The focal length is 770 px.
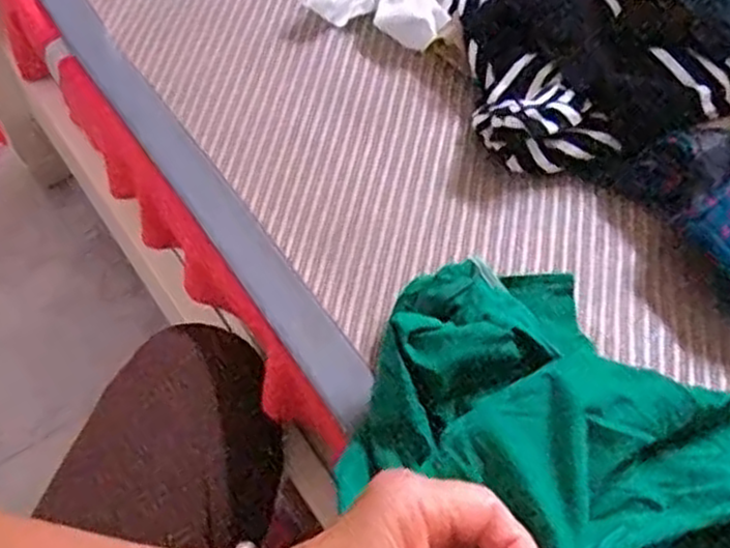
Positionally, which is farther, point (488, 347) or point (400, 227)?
point (400, 227)

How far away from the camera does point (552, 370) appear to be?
1.364ft

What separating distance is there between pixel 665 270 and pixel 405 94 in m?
0.25

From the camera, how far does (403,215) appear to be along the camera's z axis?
60.0 cm

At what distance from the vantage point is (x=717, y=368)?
54.4 cm

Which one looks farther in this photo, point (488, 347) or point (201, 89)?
point (201, 89)

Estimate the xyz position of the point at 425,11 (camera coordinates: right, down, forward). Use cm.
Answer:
(5.0, -22.5, 65.8)

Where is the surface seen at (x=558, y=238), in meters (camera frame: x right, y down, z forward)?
(0.141, -0.027, 0.590)

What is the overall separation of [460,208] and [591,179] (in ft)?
0.33

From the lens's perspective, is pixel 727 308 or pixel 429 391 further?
pixel 727 308

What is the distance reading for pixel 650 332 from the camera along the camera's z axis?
55.5 centimetres

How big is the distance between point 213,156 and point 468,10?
0.25m

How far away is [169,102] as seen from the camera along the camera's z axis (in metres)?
0.64

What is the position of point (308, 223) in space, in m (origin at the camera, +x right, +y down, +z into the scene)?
(-0.045, -0.039, 0.589)

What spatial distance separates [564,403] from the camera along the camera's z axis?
0.40m

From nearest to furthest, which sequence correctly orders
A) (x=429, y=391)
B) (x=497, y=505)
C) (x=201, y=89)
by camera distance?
(x=497, y=505) → (x=429, y=391) → (x=201, y=89)

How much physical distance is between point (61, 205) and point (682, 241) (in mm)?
864

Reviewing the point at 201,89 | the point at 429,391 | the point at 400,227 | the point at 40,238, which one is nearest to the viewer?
the point at 429,391

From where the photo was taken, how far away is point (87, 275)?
105.4 centimetres

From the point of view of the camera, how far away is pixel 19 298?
1.03 m

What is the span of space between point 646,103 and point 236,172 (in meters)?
0.31

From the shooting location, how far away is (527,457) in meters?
0.39

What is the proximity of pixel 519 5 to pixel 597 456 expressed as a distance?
1.280ft
